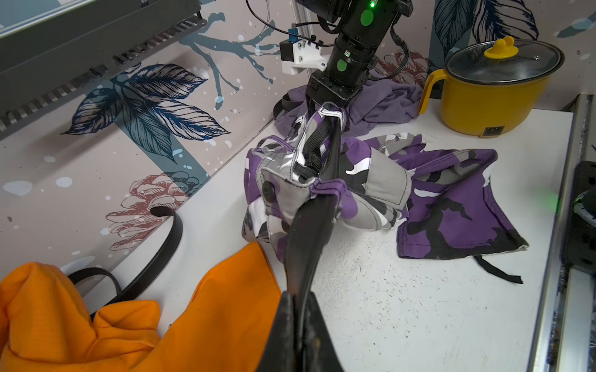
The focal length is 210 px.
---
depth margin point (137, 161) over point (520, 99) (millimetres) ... 159
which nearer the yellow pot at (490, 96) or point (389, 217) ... point (389, 217)
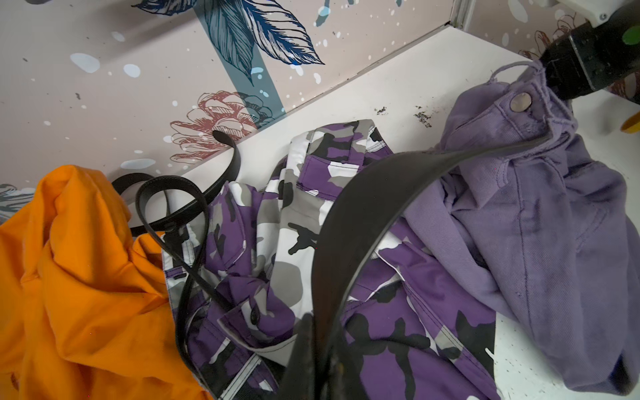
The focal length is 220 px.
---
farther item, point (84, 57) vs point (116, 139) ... point (116, 139)
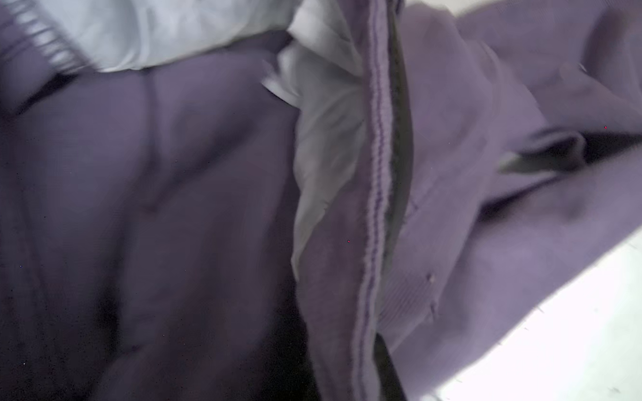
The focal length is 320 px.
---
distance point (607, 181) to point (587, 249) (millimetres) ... 36
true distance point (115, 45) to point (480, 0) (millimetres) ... 261
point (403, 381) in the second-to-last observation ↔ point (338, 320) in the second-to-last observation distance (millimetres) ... 282
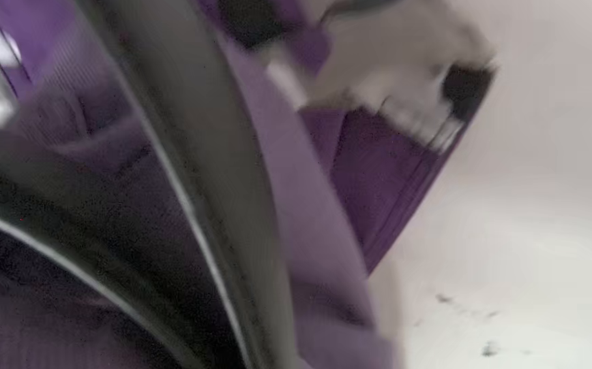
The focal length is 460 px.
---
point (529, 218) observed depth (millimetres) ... 225
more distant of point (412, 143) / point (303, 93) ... point (412, 143)
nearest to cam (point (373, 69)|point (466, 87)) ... point (373, 69)
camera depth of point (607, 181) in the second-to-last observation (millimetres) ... 161
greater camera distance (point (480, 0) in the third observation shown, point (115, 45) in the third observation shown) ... point (480, 0) in the third observation shown
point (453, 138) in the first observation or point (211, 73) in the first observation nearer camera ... point (453, 138) in the first observation
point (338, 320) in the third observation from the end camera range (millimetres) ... 65
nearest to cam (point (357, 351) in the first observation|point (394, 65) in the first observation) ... point (357, 351) in the first observation
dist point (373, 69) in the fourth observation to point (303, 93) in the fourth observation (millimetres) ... 27
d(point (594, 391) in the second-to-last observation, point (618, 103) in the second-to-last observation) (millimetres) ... 163
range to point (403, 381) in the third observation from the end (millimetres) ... 266
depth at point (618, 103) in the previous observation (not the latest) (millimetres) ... 171
